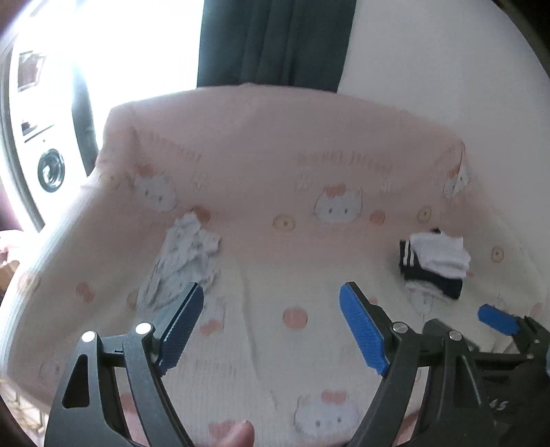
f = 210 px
What's the distance from my viewpoint to the surface at column 134, row 130?
48.9cm
Give me the range from the camera to the surface at column 119, row 302.
40.3cm
At what distance from the camera does the surface at column 305, row 210 appear?
70.4cm
Which of the surface at column 443, row 235 and the surface at column 112, row 263 is the camera farther from?
the surface at column 443, row 235
Estimate the distance that separates the surface at column 134, row 130 and the surface at column 230, row 261.
49.7cm
depth of the surface at column 230, row 261
59.7cm
I'd like the distance from the camera to the surface at column 190, row 369.
35.6cm
